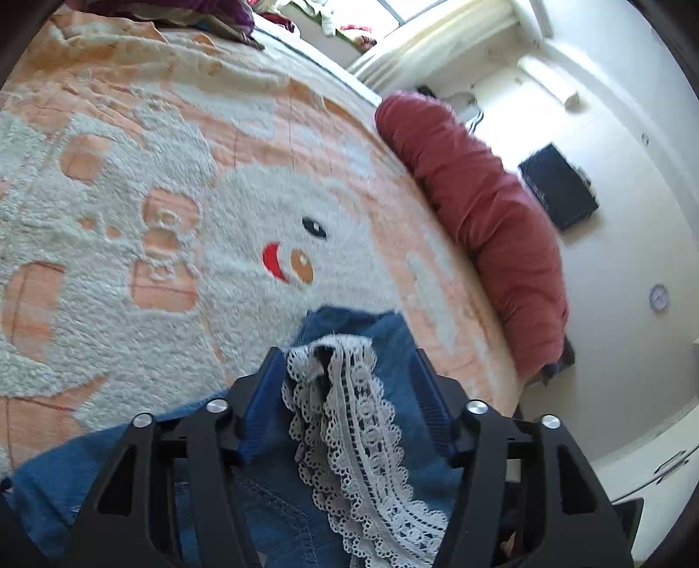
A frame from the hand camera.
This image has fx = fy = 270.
the spot at pixel x=440, y=127 camera distance ... 26 inches
camera depth of the spot at pixel x=434, y=405 ... 3 inches
farther one between the spot at pixel x=223, y=349 and the spot at pixel x=558, y=347 ... The spot at pixel x=558, y=347
the spot at pixel x=471, y=84 depth (from camera) ... 90 inches
closer one (the spot at pixel x=341, y=299, the spot at pixel x=311, y=445) ... The spot at pixel x=311, y=445
line length the spot at pixel x=471, y=84 to the spot at pixel x=434, y=405 ... 143 inches
